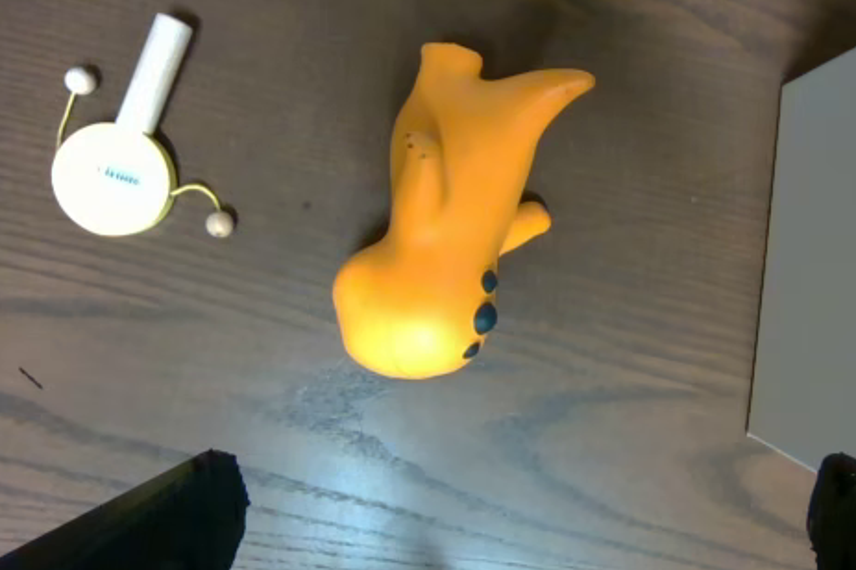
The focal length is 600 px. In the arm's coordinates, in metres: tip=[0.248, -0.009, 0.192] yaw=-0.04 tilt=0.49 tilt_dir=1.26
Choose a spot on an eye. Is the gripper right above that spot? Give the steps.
Eye: at (487, 311)
Going straight down, the gripper lands at: (463, 361)
Gap right in the picture ≈ 0.009 m
Gap up in the picture ≈ 0.020 m
Picture right, in the arm's axes = (cos(yaw), sin(yaw)) = (cos(-0.04), sin(-0.04)) = (0.999, -0.040)
Picture up, in the arm's axes = (-sin(yaw), cos(yaw)) = (0.040, 0.999)
Move = gap right × picture right + gap up × picture up = 0.009 × (0.999, -0.040) + 0.020 × (0.040, 0.999) = (0.010, 0.020) m
Goal = tip + move = (0.248, -0.009) + (0.010, 0.020) = (0.258, 0.011) m
Distance to move = √(0.010² + 0.020²) = 0.022 m
Lined up (within 0.02 m)? 0.022 ≥ 0.02, so no
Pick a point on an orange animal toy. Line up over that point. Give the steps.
Orange animal toy: at (416, 282)
Going straight down, the gripper lands at: (463, 361)
Gap right in the picture ≈ -0.018 m
Gap up in the picture ≈ 0.032 m
Picture right, in the arm's axes = (cos(yaw), sin(yaw)) = (cos(-0.04), sin(-0.04)) = (0.999, -0.040)
Picture up, in the arm's axes = (-sin(yaw), cos(yaw)) = (0.040, 0.999)
Move = gap right × picture right + gap up × picture up = -0.018 × (0.999, -0.040) + 0.032 × (0.040, 0.999) = (-0.017, 0.033) m
Goal = tip + move = (0.248, -0.009) + (-0.017, 0.033) = (0.231, 0.024) m
Distance to move = √((-0.017)² + 0.033²) = 0.037 m
Lined up already (within 0.02 m)? 0.037 ≥ 0.02, so no
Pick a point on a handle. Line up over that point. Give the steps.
Handle: at (150, 86)
Going straight down, the gripper lands at: (463, 361)
Gap right in the picture ≈ -0.139 m
Gap up in the picture ≈ 0.118 m
Picture right, in the arm's axes = (cos(yaw), sin(yaw)) = (cos(-0.04), sin(-0.04)) = (0.999, -0.040)
Picture up, in the arm's axes = (-sin(yaw), cos(yaw)) = (0.040, 0.999)
Move = gap right × picture right + gap up × picture up = -0.139 × (0.999, -0.040) + 0.118 × (0.040, 0.999) = (-0.134, 0.123) m
Goal = tip + move = (0.248, -0.009) + (-0.134, 0.123) = (0.114, 0.114) m
Distance to move = √((-0.134)² + 0.123²) = 0.182 m
Lined up already (within 0.02 m)? 0.182 ≥ 0.02, so no
